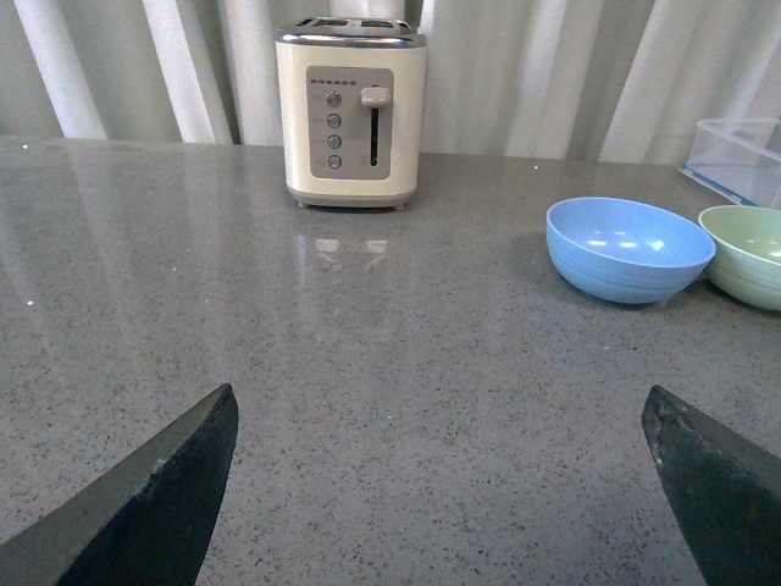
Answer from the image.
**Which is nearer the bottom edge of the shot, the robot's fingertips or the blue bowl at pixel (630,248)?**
the robot's fingertips

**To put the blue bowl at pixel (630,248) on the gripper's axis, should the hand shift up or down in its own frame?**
down

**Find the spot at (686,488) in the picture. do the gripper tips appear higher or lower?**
higher

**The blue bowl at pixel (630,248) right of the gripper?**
yes

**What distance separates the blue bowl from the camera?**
47.3 centimeters

